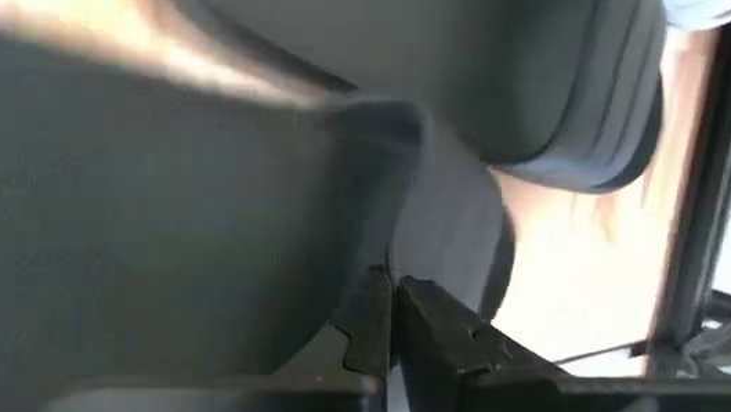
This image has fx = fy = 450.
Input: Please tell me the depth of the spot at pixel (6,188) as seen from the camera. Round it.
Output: 11 centimetres
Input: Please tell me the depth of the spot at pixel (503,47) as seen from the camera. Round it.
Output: 18 centimetres
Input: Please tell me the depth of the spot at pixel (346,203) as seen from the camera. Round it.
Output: 15 centimetres
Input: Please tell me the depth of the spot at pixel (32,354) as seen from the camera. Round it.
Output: 12 centimetres
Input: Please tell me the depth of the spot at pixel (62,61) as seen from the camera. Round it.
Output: 11 centimetres
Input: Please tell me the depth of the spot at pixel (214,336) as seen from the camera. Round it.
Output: 14 centimetres
